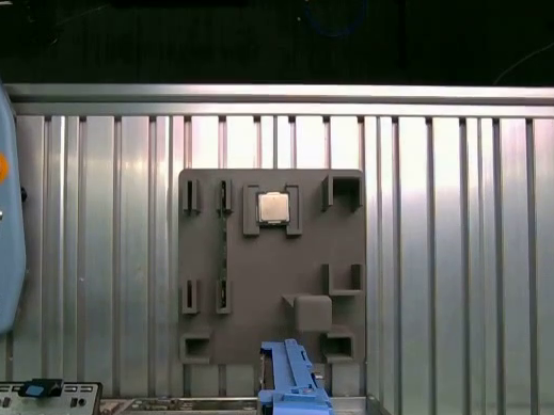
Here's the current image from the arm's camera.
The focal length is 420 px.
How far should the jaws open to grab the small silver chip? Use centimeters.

3.2

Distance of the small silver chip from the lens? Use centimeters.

45.7

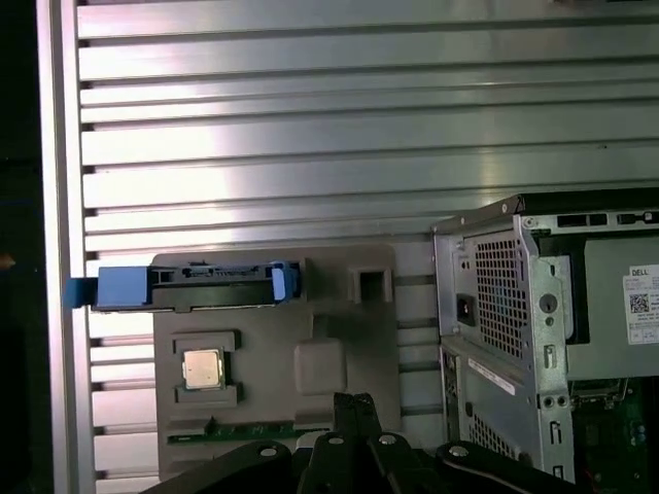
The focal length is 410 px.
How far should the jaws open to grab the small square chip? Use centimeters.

3.6

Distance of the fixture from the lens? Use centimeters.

36.5

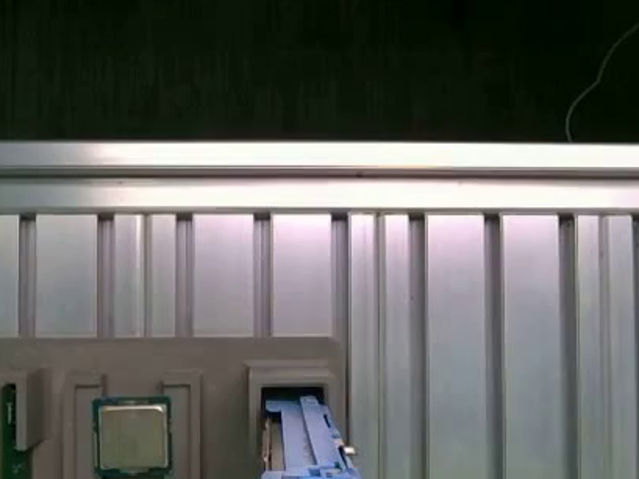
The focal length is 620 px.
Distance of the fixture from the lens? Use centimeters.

30.3

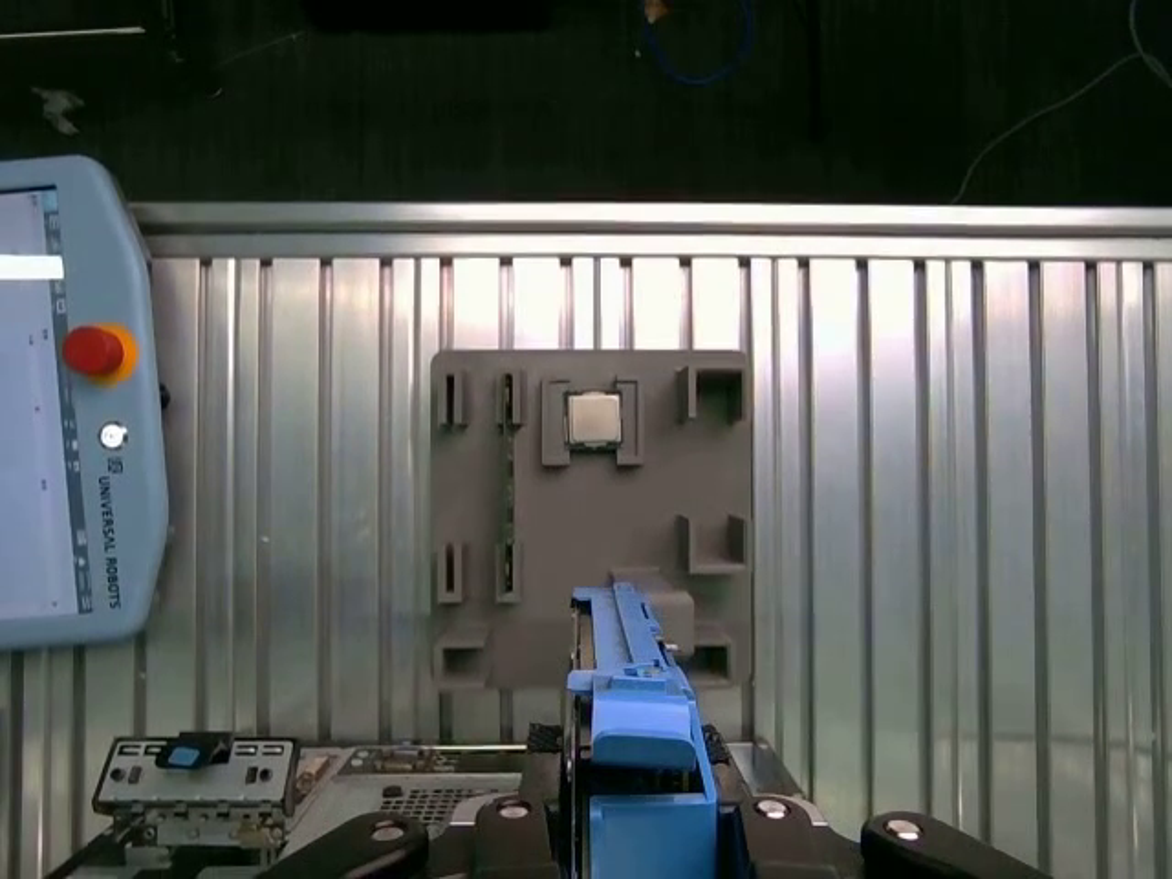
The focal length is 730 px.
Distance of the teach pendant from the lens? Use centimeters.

43.1

